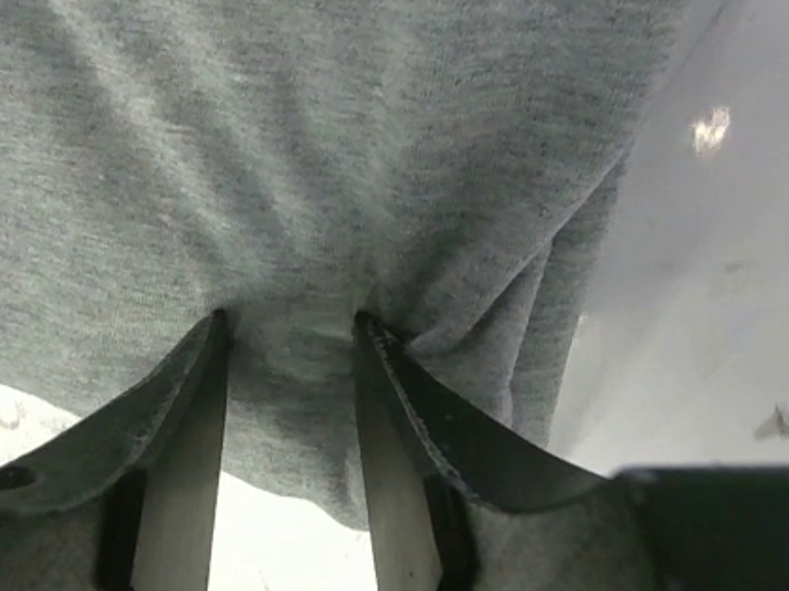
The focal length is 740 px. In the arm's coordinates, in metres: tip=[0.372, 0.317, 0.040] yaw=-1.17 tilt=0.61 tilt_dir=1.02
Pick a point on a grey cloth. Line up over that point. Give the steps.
Grey cloth: at (106, 61)
Where the gripper would land: (292, 333)
Error right in the image ≈ -0.039 m
Error up in the image ≈ 0.052 m
Image right, in the arm's axes = (cos(yaw), sin(yaw)) = (cos(-1.17), sin(-1.17)) = (0.390, -0.921)
Image up, in the arm's axes = (-sin(yaw), cos(yaw)) = (0.921, 0.390)
Move = error right × image right + error up × image up = -0.039 × (0.390, -0.921) + 0.052 × (0.921, 0.390) = (0.033, 0.056) m
New position = tip + move = (0.372, 0.317) + (0.033, 0.056) = (0.405, 0.373) m
Distance to move = √(0.033² + 0.056²) = 0.065 m
Lined up already (within 0.02 m)? 0.065 ≥ 0.02, so no
